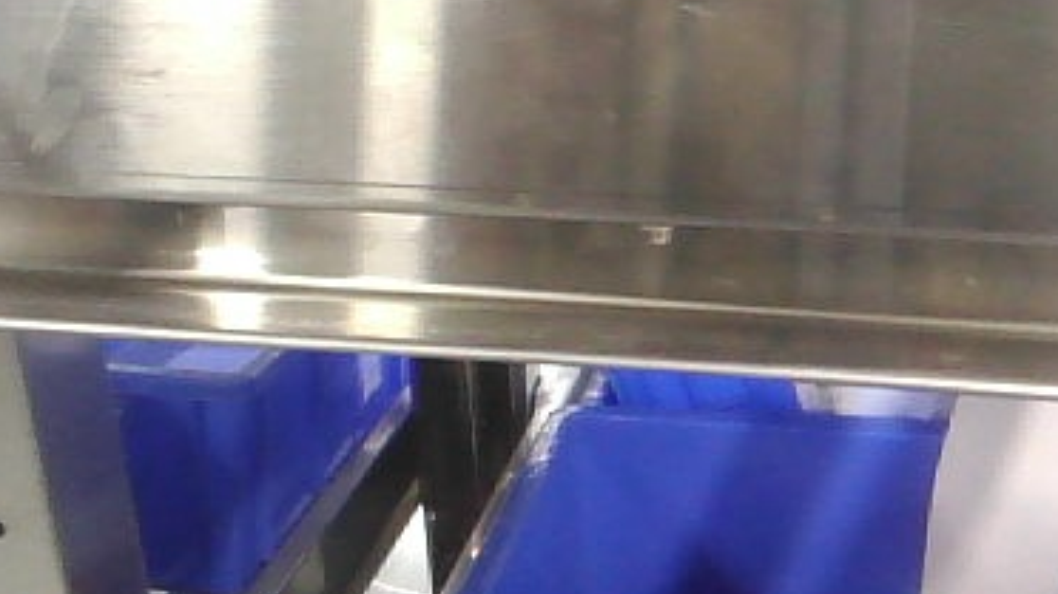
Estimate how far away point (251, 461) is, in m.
0.975
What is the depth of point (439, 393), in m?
1.284
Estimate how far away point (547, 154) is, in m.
0.268
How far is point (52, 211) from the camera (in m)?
0.322
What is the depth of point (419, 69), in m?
0.266
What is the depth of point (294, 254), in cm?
31.3
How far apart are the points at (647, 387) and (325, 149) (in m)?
0.683
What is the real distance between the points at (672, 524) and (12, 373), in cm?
50.5
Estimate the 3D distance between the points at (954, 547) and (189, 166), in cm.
67.7
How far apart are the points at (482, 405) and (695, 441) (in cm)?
41.6
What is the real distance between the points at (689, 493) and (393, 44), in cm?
66.8
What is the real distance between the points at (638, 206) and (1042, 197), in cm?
7.5
